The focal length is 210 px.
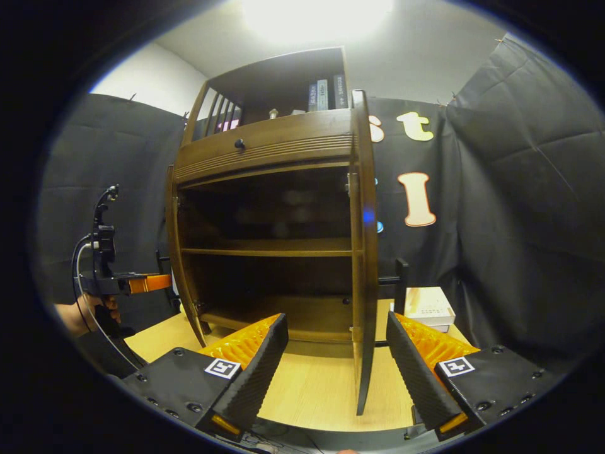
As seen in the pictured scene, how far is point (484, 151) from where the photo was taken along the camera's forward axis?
1.858 ft

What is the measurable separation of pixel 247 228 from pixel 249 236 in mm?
39

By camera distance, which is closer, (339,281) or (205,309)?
(205,309)

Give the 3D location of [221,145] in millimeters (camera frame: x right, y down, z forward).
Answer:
(-241, -259, 507)

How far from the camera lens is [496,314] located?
463 mm

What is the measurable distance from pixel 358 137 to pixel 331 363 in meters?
0.630

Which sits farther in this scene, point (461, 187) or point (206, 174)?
point (461, 187)

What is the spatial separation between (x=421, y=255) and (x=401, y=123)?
91.1cm

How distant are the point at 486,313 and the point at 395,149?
3.570ft

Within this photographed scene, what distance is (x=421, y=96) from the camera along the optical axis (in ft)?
3.214

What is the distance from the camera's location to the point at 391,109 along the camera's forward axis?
1.029 metres

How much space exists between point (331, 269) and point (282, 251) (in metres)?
0.432

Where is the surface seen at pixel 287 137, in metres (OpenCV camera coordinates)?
(-0.046, -0.248, 0.456)

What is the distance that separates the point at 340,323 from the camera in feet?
1.847

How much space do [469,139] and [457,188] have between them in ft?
1.081

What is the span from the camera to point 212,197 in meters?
0.756

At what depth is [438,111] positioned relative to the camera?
0.923 meters

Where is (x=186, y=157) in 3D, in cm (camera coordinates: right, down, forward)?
(-38.6, -25.1, 54.1)

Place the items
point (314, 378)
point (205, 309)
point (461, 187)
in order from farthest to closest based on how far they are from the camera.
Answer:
point (461, 187) → point (205, 309) → point (314, 378)

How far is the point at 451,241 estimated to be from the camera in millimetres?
867

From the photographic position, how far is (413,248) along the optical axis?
937 millimetres

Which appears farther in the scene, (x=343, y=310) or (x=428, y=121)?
(x=428, y=121)

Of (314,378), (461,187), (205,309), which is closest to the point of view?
(314,378)
